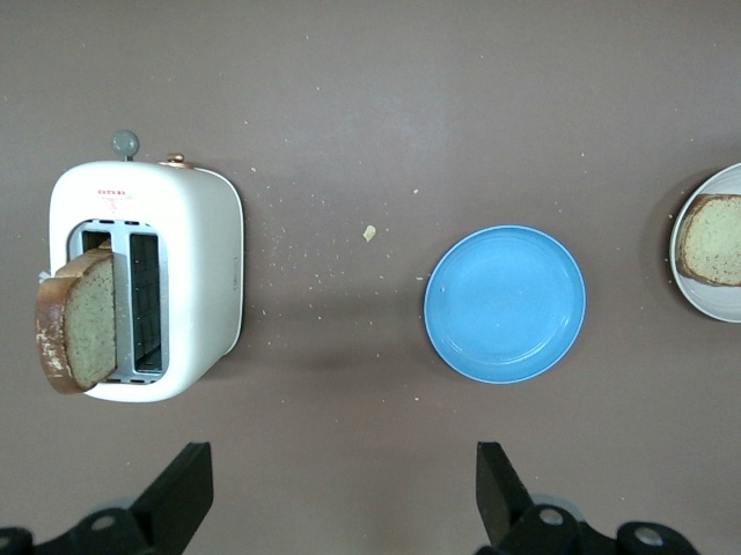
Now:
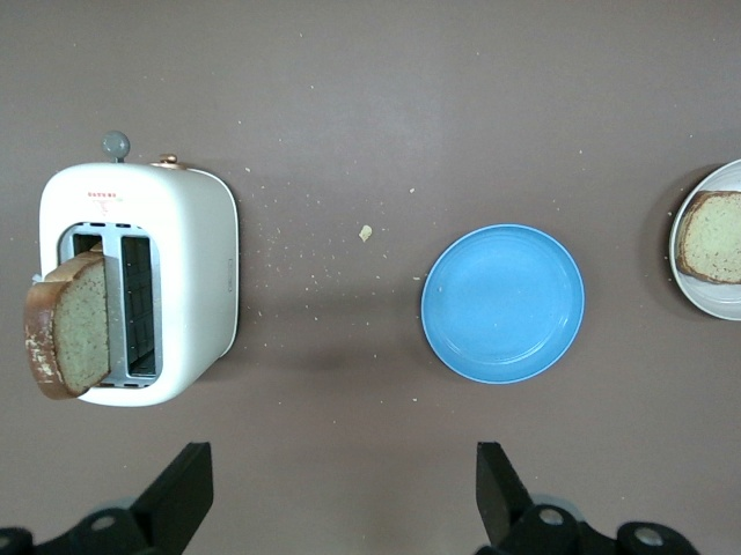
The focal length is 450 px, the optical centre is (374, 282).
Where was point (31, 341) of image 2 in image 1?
[42, 336]
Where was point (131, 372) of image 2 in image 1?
[137, 368]
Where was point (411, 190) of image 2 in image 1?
[415, 191]
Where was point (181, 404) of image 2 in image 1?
[184, 401]
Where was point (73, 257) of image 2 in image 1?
[82, 253]
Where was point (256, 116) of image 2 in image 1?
[262, 116]
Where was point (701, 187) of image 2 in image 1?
[701, 190]
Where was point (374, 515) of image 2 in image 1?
[375, 513]
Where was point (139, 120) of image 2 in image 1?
[146, 120]
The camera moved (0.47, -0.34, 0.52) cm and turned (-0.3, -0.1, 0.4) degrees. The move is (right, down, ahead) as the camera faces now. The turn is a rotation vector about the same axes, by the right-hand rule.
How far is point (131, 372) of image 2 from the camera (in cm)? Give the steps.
Match in image 1: (137, 368)
Lens distortion: small
Without the rotation = (137, 368) rotated by (0.3, 0.1, -0.4) degrees = (139, 367)
Shift in x = 139 − 131 = 8 px, too small to triangulate
Depth by eye ≈ 41.8 cm
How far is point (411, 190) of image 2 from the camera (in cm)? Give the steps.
Match in image 1: (415, 191)
Lens distortion: small
Without the rotation = (415, 191) rotated by (0.3, 0.1, -0.4) degrees = (415, 188)
Shift in x = 415 − 411 = 4 px, too small to triangulate
Depth by eye ≈ 53.8 cm
